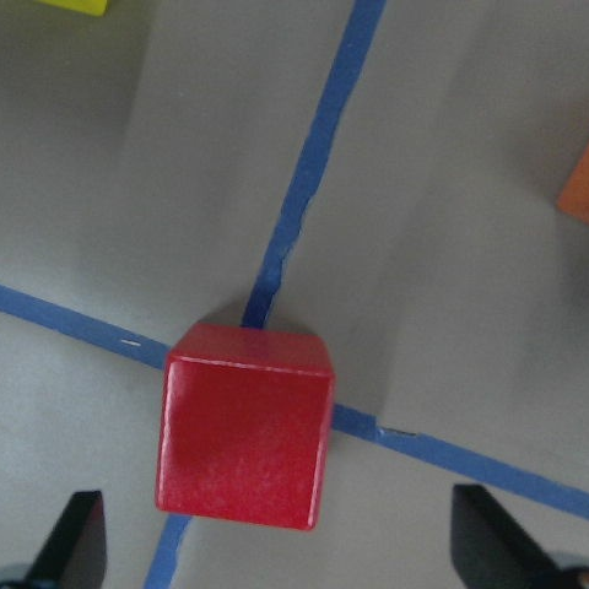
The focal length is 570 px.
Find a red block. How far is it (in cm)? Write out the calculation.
Position in the image: (247, 410)
Edges: (162, 416), (328, 434)
Apparent size = sqrt((328 - 162)**2 + (434 - 416)**2) = 167 px
Actual size ~ 4.8 cm
Distance = focal length * actual size / apparent size = 570 * 4.8 / 167 = 16.4 cm
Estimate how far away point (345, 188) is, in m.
0.20
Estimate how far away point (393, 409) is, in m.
0.21
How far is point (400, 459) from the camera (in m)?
0.21
